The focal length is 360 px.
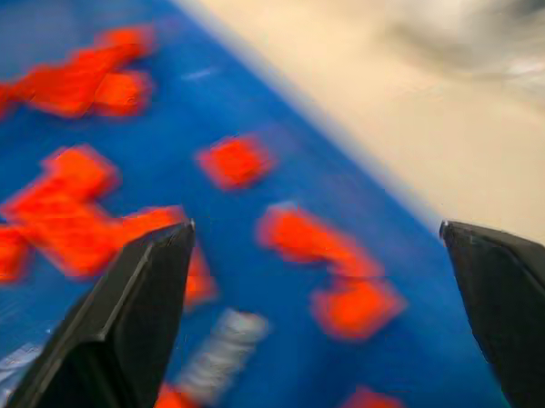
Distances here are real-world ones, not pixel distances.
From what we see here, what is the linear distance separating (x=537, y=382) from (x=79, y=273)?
0.181m

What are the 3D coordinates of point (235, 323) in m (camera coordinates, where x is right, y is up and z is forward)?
(-0.018, -0.056, 0.168)

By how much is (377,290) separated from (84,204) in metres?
0.161

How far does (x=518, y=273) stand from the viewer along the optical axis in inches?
2.79

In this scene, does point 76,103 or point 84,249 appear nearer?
point 84,249

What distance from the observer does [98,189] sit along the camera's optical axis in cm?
20.2

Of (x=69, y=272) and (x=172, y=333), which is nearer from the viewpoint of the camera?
(x=172, y=333)

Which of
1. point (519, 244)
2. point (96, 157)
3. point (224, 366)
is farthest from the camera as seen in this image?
point (96, 157)

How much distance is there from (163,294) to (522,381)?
75 millimetres

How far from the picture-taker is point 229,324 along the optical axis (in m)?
0.168

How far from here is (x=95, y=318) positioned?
5.9 cm

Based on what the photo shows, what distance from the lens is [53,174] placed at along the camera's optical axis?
0.203m

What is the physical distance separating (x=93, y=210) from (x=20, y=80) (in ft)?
0.412

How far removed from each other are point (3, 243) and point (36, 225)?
0.057ft

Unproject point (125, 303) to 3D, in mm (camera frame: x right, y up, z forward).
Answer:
(-26, -18, 62)

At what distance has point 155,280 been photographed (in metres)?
0.073

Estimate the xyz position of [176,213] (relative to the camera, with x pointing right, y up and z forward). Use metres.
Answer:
(-0.053, -0.006, 0.200)

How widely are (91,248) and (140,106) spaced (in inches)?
4.28

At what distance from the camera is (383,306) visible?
0.548 feet

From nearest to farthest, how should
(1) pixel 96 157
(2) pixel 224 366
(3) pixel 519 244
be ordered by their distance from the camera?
(3) pixel 519 244, (2) pixel 224 366, (1) pixel 96 157

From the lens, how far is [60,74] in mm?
246

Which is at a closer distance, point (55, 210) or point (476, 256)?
point (476, 256)

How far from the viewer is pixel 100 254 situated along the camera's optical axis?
0.181 metres
